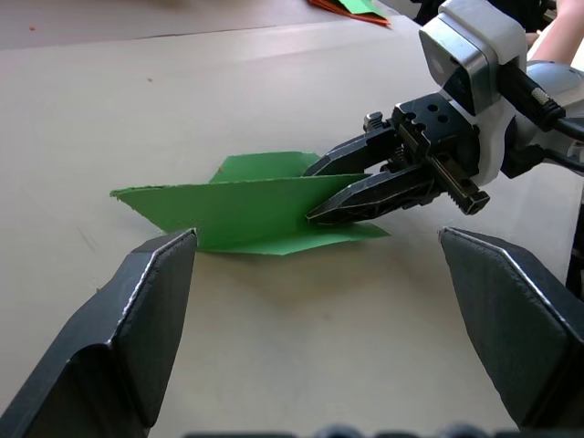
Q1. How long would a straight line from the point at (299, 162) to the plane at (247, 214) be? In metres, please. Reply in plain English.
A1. The point at (299, 162) and the plane at (247, 214) sit about 0.074 metres from each other.

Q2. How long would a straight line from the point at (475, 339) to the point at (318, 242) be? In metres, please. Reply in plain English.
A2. The point at (475, 339) and the point at (318, 242) sit about 0.120 metres from each other.

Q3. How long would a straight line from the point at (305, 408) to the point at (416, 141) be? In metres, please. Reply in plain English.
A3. The point at (305, 408) and the point at (416, 141) sit about 0.148 metres from each other.

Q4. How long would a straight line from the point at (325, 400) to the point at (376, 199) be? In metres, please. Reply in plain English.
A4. The point at (325, 400) and the point at (376, 199) sit about 0.106 metres from each other.

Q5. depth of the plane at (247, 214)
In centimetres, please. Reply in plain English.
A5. Seen from the camera, the plane at (247, 214) lies at a depth of 18.8 centimetres.

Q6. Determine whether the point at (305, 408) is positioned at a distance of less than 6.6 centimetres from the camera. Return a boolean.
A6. false

